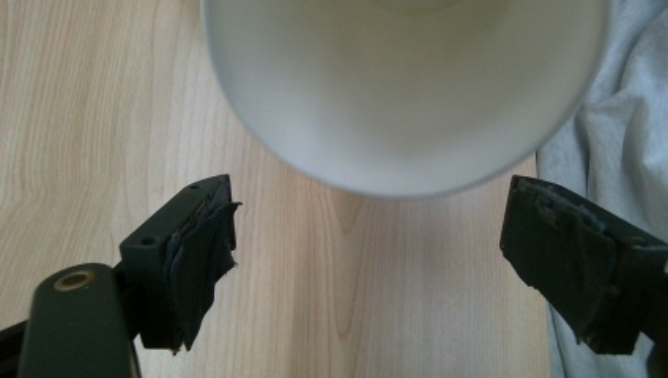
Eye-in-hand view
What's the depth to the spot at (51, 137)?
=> Its depth is about 0.19 m.
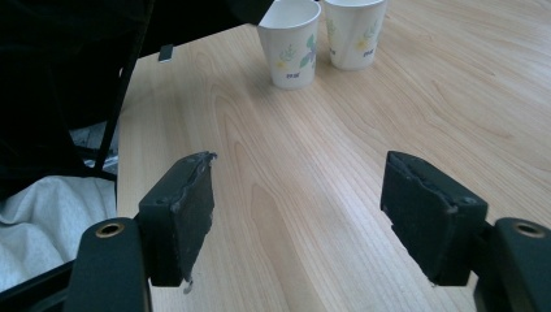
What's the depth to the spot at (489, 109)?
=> Its depth is about 0.27 m.
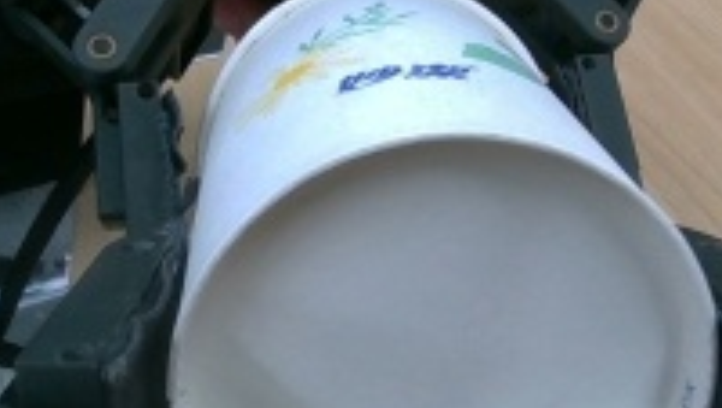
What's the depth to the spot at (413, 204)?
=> Its depth is about 0.07 m.
